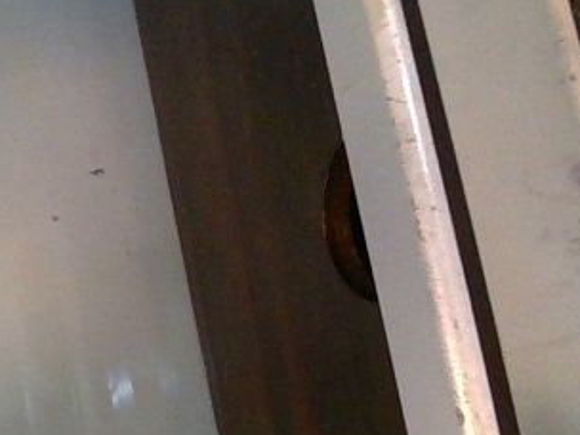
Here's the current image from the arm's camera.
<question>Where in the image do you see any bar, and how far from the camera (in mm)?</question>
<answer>(434, 359), 111 millimetres</answer>
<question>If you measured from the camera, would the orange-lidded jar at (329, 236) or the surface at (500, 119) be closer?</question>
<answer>not in the image</answer>
